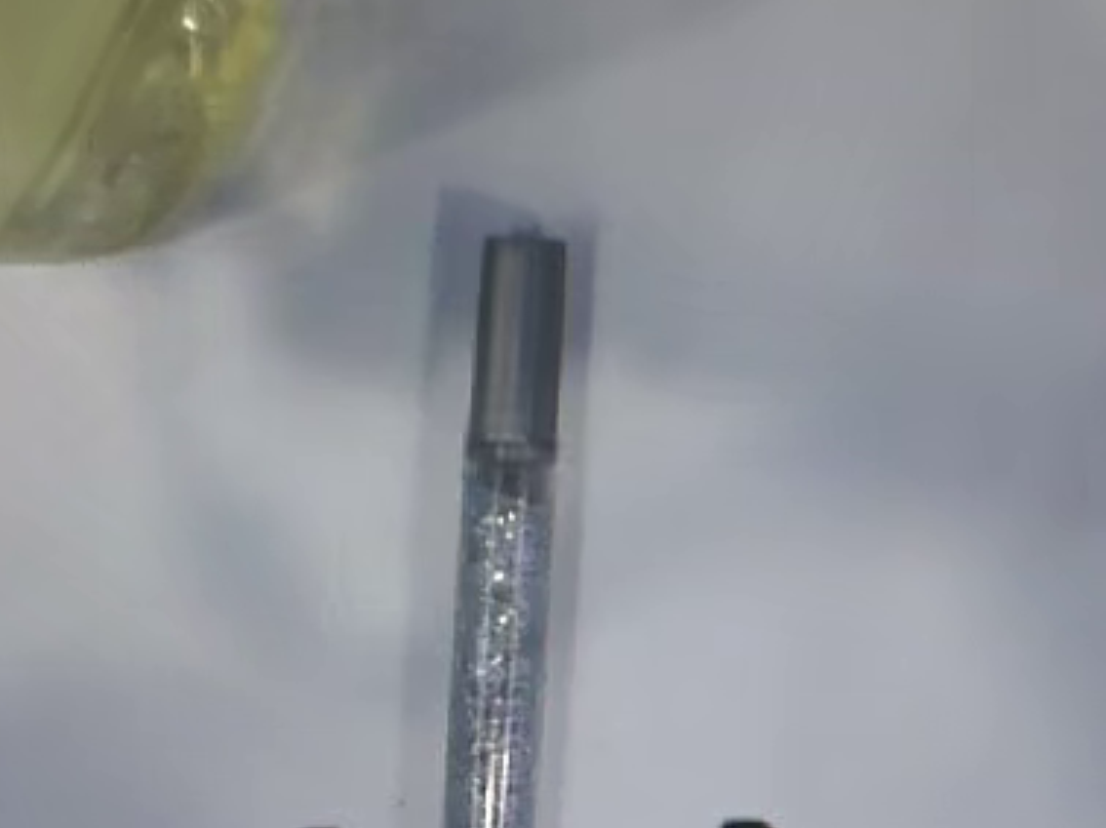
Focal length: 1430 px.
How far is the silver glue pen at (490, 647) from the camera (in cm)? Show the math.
Actual span ≈ 1.4 cm
Endpoints: (455, 646), (546, 651)
Span in the image = √((546 - 455)² + (651 - 646)²) = 91 px
Distance = focal length × actual span / span in the image = 1430 × 1.4 / 91 = 22.0 cm
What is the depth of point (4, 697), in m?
0.24
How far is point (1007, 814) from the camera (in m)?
0.23
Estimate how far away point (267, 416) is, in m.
0.23
